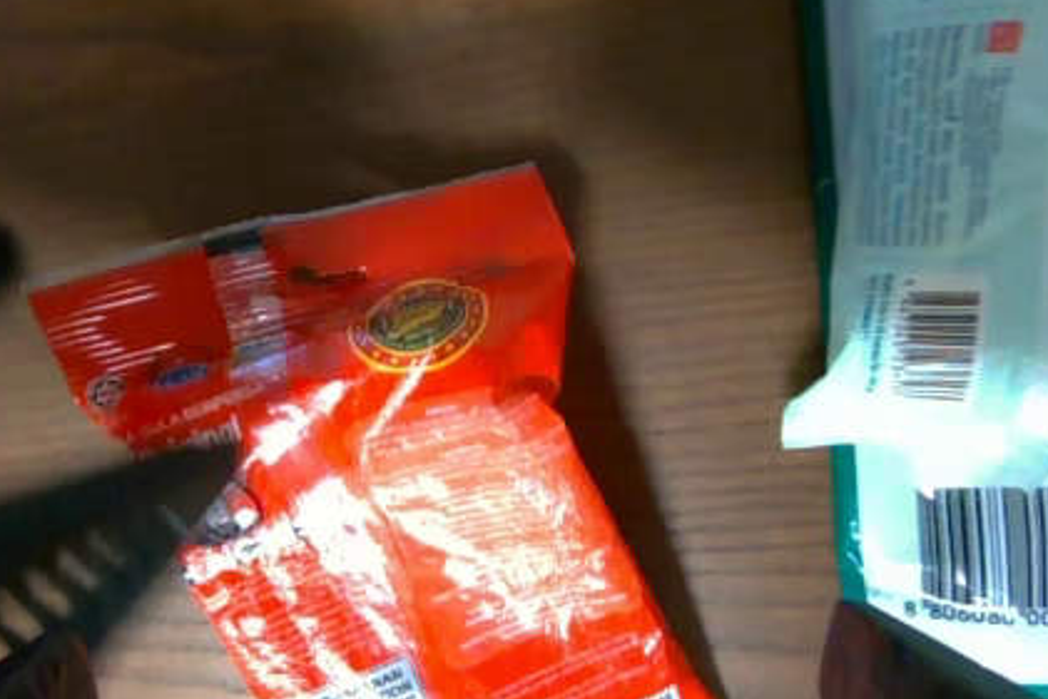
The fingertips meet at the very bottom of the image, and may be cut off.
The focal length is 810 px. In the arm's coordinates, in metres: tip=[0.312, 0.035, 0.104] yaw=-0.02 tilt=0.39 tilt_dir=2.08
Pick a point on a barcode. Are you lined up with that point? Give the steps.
Barcode: at (1019, 546)
Where the gripper would land: (512, 523)
Error right in the image ~ 0.108 m
Error up in the image ~ -0.005 m
Image right, in the arm's axes = (cos(yaw), sin(yaw)) = (cos(-0.02), sin(-0.02)) = (1.000, -0.020)
Image up, in the arm's axes = (-sin(yaw), cos(yaw)) = (0.020, 1.000)
Move = error right * image right + error up * image up = 0.108 * (1.000, -0.020) + (-0.005) * (0.020, 1.000) = (0.108, -0.007) m
New position = tip + move = (0.312, 0.035) + (0.108, -0.007) = (0.420, 0.028) m
Distance to move = sqrt(0.108**2 + (-0.007)**2) = 0.108 m
Lined up (within 0.02 m)? 0.108 >= 0.02, so no
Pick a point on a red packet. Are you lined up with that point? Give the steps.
Red packet: at (409, 565)
Where the gripper would land: (512, 523)
Error right in the image ~ -0.022 m
Error up in the image ~ -0.010 m
Image right, in the arm's axes = (cos(yaw), sin(yaw)) = (cos(-0.02), sin(-0.02)) = (1.000, -0.020)
Image up, in the arm's axes = (-sin(yaw), cos(yaw)) = (0.020, 1.000)
Move = error right * image right + error up * image up = -0.022 * (1.000, -0.020) + (-0.010) * (0.020, 1.000) = (-0.022, -0.010) m
New position = tip + move = (0.312, 0.035) + (-0.022, -0.010) = (0.290, 0.025) m
Distance to move = sqrt((-0.022)**2 + (-0.010)**2) = 0.024 m
Lined up (within 0.02 m)? 0.024 >= 0.02, so no
